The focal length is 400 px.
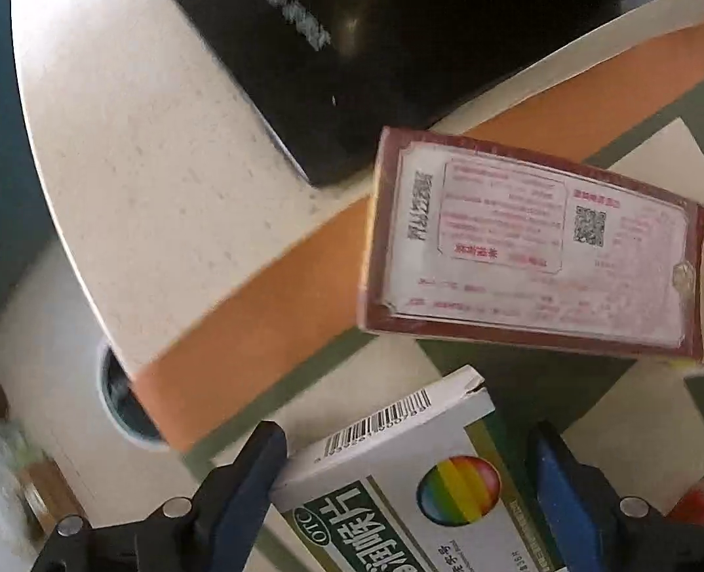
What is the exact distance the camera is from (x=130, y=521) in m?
0.94

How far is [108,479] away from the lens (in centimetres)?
95.7

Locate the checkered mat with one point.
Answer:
(663,431)

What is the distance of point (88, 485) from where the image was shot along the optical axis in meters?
0.96

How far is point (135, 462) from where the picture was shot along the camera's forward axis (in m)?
0.96

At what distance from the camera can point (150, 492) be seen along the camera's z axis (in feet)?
3.11

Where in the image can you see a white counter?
(125, 136)

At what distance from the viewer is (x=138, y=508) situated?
0.95 metres

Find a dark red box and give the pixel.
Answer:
(531,248)
